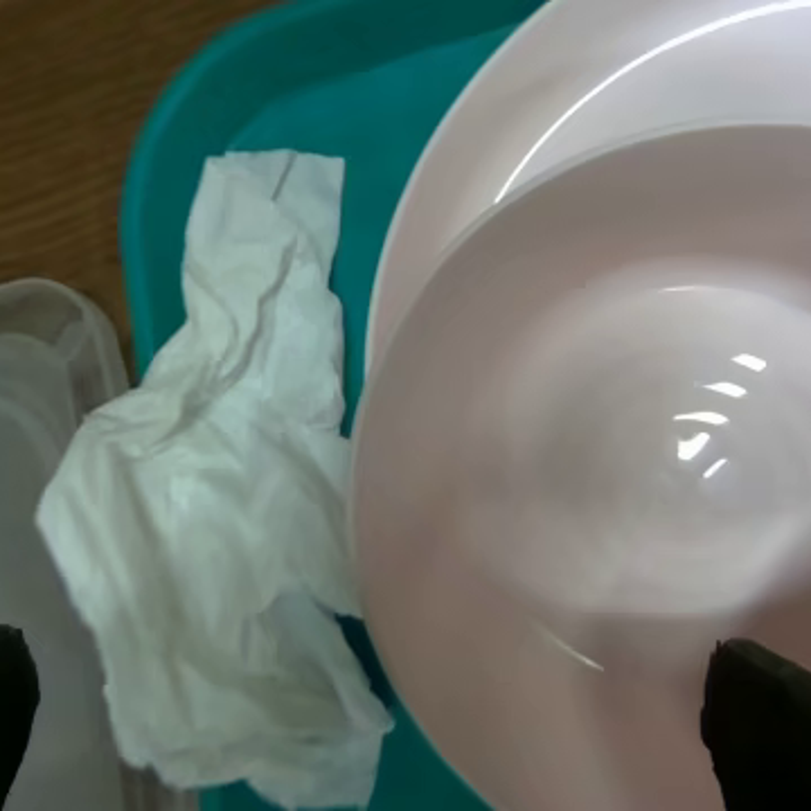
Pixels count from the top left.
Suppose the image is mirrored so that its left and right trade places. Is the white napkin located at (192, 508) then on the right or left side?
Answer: Right
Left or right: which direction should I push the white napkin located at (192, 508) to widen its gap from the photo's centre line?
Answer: Left
